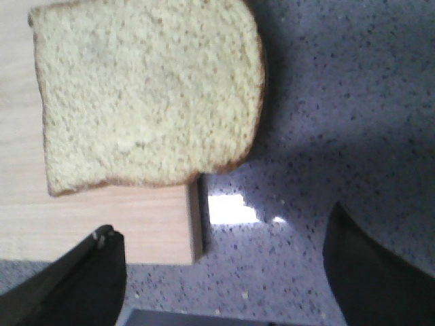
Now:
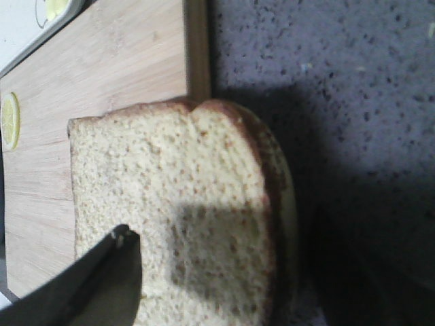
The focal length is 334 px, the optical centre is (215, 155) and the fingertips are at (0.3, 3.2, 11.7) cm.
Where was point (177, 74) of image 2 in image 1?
out of view
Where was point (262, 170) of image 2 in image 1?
[255, 19]
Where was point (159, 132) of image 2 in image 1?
[161, 5]
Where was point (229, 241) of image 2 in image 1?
[229, 74]
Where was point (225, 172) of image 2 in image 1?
[226, 26]
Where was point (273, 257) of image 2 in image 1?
[263, 73]
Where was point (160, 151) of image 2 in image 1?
[161, 20]
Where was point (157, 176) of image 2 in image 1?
[160, 40]
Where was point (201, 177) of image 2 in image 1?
[205, 33]
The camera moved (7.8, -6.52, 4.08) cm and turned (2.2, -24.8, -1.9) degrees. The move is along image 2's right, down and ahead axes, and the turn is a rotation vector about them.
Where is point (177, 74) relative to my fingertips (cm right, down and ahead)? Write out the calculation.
Same point in image 1: out of view, so can't triangulate
Estimated depth: about 16.1 cm
Right of the camera = (x - centre x) * depth / focal length = (177 - 215) * 16.1 / 334 = -1.8 cm
Down from the camera = (y - centre y) * depth / focal length = (74 - 155) * 16.1 / 334 = -3.9 cm
From the fingertips = (right, down, depth) - fingertips = (-1.8, -3.9, 16.1) - (0.3, 3.2, 11.7) = (-2.1, -7.1, 4.4) cm
Would the fingertips close on that exact spot? no
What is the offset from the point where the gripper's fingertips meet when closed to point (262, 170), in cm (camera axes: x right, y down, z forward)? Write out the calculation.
Same point in image 1: (255, 19)
Lens distortion: small
With the camera's turn undone = (255, 19) rotated by (-2.2, 24.8, 1.9) degrees = (424, 17)
Shift in x = 424 - 262 = 162 px
Pixels from centre = 424 - 215 = 209 px
Depth = (focal length * move right - pixels from centre * move ahead) / shift = (334 * 7.8 - 209 * 4.08) / 162 = (2605.2 - 852.72) / 162 = 1752.48 / 162 = 10.8 cm
Right of the camera = (x - centre x) * depth / focal length = (262 - 215) * 10.8 / 334 = 1.5 cm
Down from the camera = (y - centre y) * depth / focal length = (170 - 155) * 10.8 / 334 = 0.5 cm
From the fingertips = (right, down, depth) - fingertips = (1.5, 0.5, 10.8) - (0.3, 3.2, 11.7) = (1.2, -2.7, -0.9) cm
Would the fingertips close on that exact spot? no
